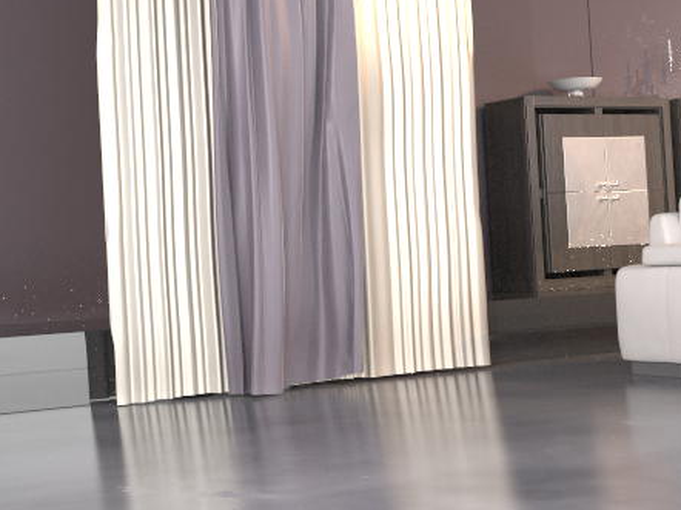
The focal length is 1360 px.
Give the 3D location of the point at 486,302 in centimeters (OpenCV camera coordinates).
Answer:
(67, 22, 644)

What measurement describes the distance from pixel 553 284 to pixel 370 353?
193 cm

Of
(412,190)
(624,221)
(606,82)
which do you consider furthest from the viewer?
(606,82)

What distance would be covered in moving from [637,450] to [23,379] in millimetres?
2575

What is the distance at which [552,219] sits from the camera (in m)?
7.66

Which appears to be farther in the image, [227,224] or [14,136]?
[14,136]

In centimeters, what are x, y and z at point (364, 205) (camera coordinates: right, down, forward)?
(10, -22, 605)

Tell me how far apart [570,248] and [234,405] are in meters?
3.04

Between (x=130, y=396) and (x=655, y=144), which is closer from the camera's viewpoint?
(x=130, y=396)

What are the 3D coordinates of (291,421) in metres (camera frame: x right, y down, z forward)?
(-0.17, 0.57, 4.70)

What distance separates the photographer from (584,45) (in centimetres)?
838

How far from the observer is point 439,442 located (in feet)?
13.3

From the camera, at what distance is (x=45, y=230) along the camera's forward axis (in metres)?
6.46

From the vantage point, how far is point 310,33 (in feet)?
19.0

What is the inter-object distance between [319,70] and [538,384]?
1.61 m

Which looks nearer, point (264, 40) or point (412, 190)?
point (264, 40)

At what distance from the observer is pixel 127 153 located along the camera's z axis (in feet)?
17.9

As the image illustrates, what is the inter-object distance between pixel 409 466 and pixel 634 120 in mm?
4802

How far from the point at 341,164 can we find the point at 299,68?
448mm

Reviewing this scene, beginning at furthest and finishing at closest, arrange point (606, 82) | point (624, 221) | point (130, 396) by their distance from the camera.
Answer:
1. point (606, 82)
2. point (624, 221)
3. point (130, 396)

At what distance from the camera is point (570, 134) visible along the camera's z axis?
7.75 metres

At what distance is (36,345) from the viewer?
17.6 feet

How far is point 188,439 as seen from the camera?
4.32 m
